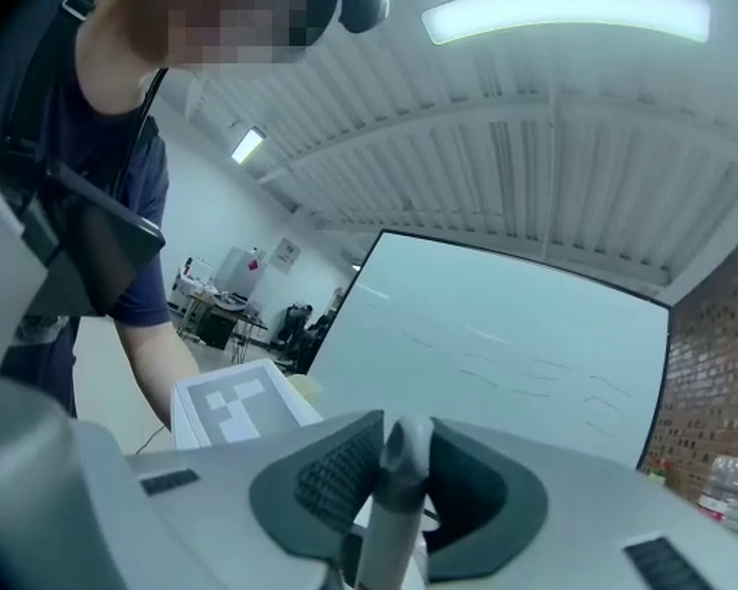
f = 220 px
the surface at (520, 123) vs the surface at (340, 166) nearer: surface at (520, 123)
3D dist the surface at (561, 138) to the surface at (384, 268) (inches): 61.5
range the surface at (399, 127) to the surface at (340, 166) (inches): 52.3
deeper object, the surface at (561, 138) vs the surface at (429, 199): surface at (429, 199)
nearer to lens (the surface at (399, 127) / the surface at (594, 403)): surface at (594, 403)
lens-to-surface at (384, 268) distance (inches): 36.5
